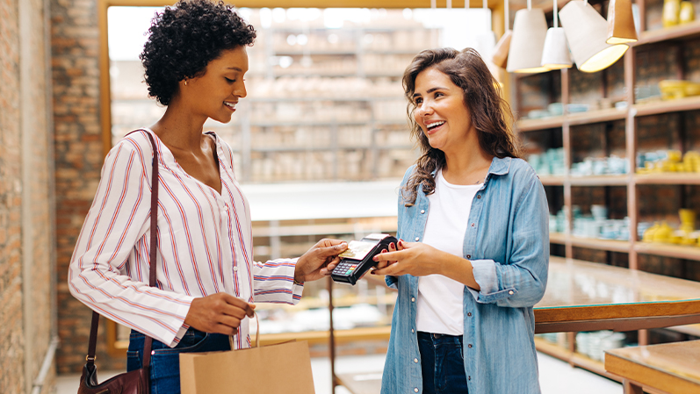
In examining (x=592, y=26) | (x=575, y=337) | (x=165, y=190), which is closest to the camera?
(x=165, y=190)

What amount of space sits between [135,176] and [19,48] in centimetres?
292

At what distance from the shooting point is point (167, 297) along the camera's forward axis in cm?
132

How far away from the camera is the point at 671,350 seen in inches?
60.0

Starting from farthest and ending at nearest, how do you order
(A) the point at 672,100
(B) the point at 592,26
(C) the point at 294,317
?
1. (C) the point at 294,317
2. (A) the point at 672,100
3. (B) the point at 592,26

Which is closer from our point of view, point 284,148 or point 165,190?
point 165,190

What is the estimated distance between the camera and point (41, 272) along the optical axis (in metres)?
4.45

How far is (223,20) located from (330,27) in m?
4.63

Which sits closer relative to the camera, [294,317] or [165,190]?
[165,190]

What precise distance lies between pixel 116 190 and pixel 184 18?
44 centimetres

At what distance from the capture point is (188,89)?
4.93ft

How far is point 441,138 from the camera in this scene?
1.70m

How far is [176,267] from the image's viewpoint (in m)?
1.38

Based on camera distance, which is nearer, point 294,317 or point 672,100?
point 672,100

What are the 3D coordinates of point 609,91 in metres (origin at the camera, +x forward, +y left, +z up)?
(5.40, -2.30, 0.94)

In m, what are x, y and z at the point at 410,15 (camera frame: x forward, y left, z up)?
(5.98, -0.60, 1.78)

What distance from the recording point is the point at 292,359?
1.38 meters

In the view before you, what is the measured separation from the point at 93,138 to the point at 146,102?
61cm

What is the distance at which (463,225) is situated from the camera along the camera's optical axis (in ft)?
5.45

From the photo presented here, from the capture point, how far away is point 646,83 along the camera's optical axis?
4.97 metres

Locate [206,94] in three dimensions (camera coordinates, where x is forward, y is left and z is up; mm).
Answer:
(1504, 351, 252)

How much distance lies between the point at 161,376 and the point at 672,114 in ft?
15.0

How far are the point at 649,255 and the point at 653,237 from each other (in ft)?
2.22
